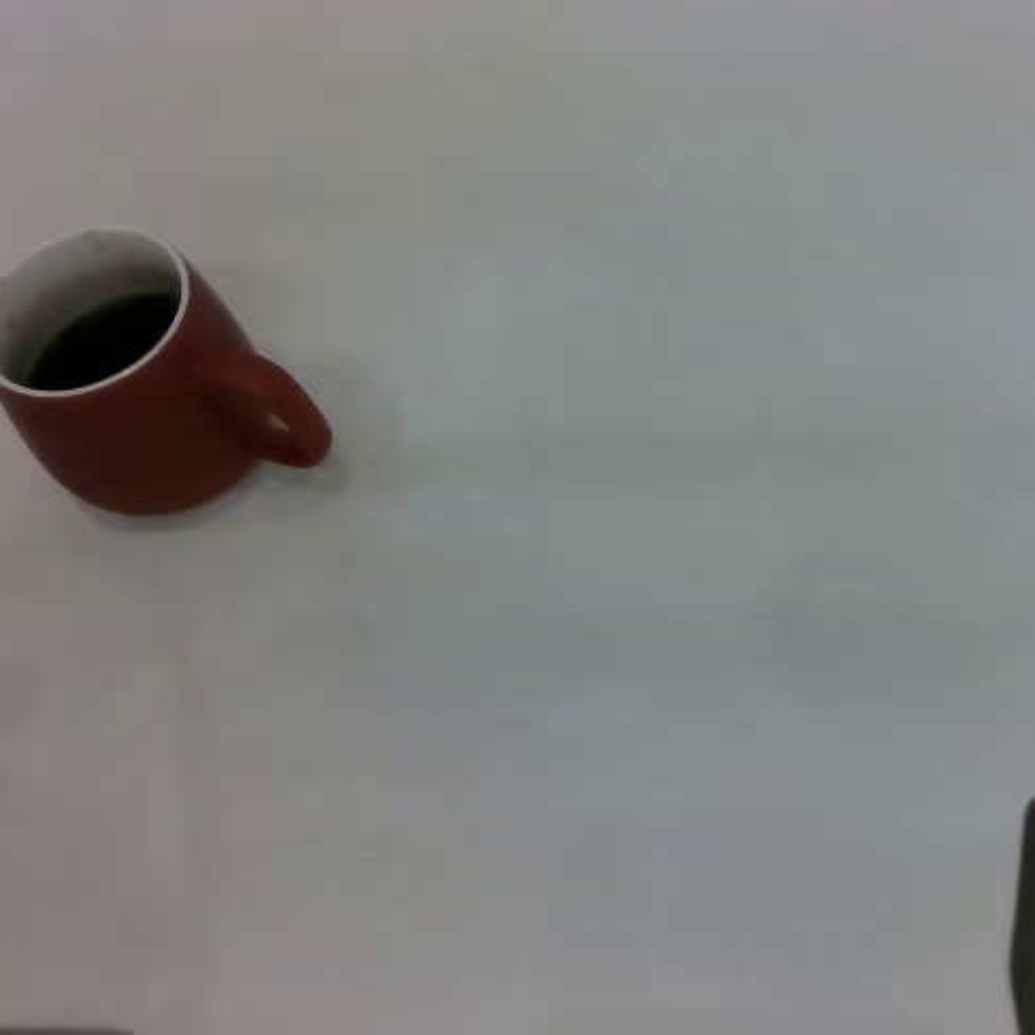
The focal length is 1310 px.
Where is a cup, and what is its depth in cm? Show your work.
Position in the image: (126, 421)
Edges: (47, 470), (227, 309)
Size in pixels = √((227 - 47)² + (470 - 309)²) = 241 px
Real size ≈ 10.0 cm
Distance from the camera = focal length × real size / size in pixels = 1310 × 10.0 / 241 = 54.4 cm
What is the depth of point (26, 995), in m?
0.456
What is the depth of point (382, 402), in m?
0.580
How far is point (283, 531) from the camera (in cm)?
54.8
